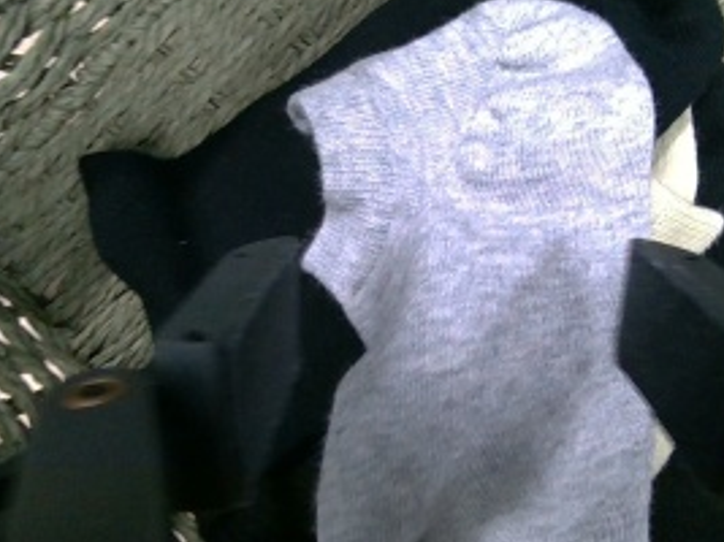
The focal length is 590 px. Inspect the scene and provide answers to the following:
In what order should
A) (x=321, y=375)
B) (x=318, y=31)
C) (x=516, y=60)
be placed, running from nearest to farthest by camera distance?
(x=516, y=60)
(x=321, y=375)
(x=318, y=31)

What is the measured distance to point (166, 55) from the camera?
167 mm

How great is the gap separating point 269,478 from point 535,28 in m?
0.119

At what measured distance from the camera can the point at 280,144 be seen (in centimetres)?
15.3

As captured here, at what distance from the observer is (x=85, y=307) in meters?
0.173

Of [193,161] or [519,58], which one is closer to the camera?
[519,58]

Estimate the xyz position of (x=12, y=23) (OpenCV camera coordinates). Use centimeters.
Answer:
(-7.7, -5.5, 13.9)

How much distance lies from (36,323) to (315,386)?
0.269ft

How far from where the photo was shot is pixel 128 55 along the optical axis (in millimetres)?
169

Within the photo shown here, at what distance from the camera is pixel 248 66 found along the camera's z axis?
16.4cm

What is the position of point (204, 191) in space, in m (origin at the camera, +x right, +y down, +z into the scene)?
(-0.040, -0.020, 0.156)

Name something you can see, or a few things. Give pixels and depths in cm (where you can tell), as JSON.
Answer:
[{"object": "pale grey sock", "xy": [486, 228]}, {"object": "black sock", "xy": [202, 201], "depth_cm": 15.6}]

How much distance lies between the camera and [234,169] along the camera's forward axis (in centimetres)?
15.6

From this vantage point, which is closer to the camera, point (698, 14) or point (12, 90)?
point (698, 14)

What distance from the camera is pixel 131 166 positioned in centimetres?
14.9

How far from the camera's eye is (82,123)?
0.172m

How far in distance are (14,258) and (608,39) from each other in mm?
164

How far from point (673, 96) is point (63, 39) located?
0.145 metres
